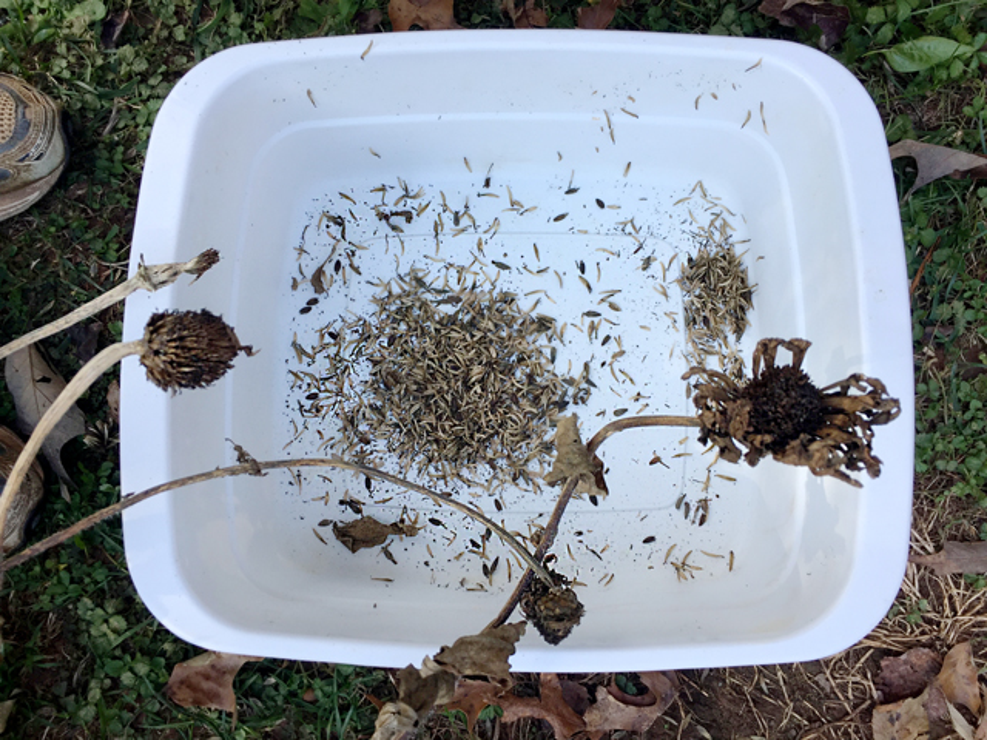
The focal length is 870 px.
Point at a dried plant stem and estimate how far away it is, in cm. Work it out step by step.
Position in the image: (538, 552)
Endpoints: (498, 626), (576, 477)
Apparent span = √((576 - 498)² + (626 - 477)²) = 168 px
Physical span ≈ 6.5 cm
Depth = focal length × physical span / apparent span = 870 × 6.5 / 168 = 33.7 cm
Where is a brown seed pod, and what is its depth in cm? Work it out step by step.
Position in the image: (793, 415)
Endpoints: (693, 396), (895, 418)
Apparent span = √((895 - 693)² + (418 - 396)²) = 203 px
Physical span ≈ 7.5 cm
Depth = focal length × physical span / apparent span = 870 × 7.5 / 203 = 32.1 cm
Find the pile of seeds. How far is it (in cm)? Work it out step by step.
Position in the image: (446, 381)
Endpoints: (316, 356), (585, 400)
Apparent span = √((585 - 316)² + (400 - 356)²) = 273 px
Physical span ≈ 14.0 cm
Depth = focal length × physical span / apparent span = 870 × 14.0 / 273 = 44.6 cm
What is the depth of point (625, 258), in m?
0.46
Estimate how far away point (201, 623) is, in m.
0.37
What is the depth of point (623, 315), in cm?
46.1
